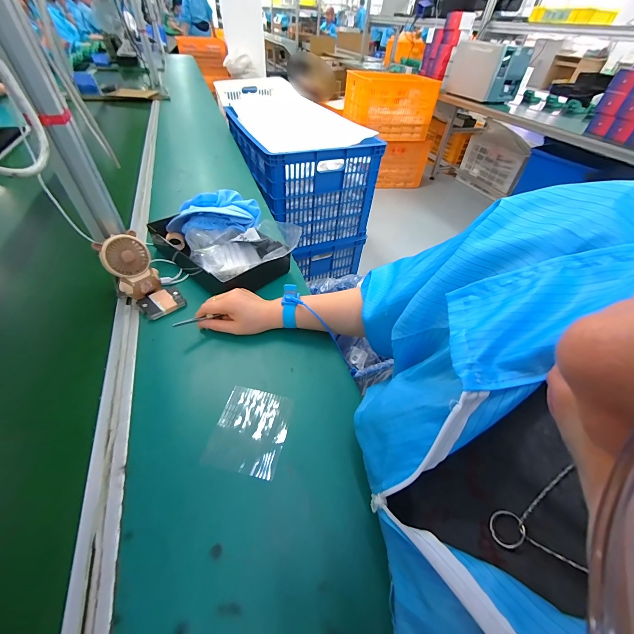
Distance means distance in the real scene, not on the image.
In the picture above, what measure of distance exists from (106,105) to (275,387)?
6.171ft

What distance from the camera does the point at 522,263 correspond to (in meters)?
0.192

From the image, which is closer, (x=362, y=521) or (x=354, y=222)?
(x=362, y=521)

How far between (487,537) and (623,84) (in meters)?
2.115

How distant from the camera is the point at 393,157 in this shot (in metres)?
2.444

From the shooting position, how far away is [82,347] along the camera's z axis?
70.6 cm

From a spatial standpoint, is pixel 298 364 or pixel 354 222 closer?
pixel 298 364

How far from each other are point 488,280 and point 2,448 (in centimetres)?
78.7

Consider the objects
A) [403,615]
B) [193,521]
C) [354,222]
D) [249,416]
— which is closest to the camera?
[403,615]

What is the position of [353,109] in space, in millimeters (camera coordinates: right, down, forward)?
(267, -1530, 2106)

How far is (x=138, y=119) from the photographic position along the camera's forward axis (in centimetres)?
154.2

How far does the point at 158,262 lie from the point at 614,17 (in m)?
2.617

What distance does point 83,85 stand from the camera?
1449mm

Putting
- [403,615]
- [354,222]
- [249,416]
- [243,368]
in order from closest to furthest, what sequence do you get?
1. [403,615]
2. [249,416]
3. [243,368]
4. [354,222]

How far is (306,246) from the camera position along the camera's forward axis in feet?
4.045

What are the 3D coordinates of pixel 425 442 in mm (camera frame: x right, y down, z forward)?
(82, 95, 216)

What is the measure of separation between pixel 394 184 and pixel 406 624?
2822 mm

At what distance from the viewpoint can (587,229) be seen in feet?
0.559

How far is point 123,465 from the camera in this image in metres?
0.330

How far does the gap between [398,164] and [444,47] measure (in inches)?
30.40

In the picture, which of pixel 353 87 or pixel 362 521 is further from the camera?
pixel 353 87

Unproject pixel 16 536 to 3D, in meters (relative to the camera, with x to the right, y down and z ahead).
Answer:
(-0.440, 0.321, 0.418)

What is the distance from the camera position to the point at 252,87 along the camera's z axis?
177.2 cm
